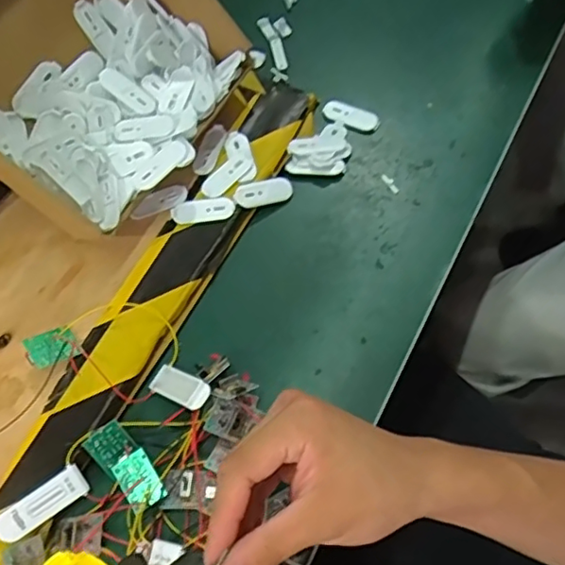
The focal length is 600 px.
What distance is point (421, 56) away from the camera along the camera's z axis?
1.970ft

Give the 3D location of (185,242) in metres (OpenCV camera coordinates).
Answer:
(-0.076, -0.031, 0.473)

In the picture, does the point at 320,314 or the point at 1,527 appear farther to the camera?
the point at 320,314

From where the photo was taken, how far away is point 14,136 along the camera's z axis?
0.449 metres

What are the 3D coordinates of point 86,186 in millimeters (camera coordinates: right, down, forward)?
(-147, -72, 453)

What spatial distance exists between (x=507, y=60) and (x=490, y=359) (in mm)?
332

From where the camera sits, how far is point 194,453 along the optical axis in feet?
1.338

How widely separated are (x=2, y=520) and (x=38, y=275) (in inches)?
7.17

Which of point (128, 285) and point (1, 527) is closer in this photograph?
point (1, 527)

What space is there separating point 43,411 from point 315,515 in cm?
22.3

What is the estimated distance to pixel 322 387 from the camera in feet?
1.435

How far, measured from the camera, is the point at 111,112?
0.476 m

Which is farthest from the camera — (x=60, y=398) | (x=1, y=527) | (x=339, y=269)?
(x=339, y=269)

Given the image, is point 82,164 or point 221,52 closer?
point 82,164

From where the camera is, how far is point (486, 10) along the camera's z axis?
601 mm

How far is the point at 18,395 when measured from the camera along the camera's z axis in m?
0.431

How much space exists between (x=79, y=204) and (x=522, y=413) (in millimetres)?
1000

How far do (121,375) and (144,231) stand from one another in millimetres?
120

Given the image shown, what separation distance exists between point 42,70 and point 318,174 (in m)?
0.229

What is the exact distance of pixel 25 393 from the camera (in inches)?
16.96

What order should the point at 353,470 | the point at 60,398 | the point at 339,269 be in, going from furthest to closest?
the point at 339,269 > the point at 60,398 > the point at 353,470

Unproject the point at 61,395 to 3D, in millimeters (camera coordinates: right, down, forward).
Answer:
(-155, 79, 424)

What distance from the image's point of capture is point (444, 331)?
2.341 feet
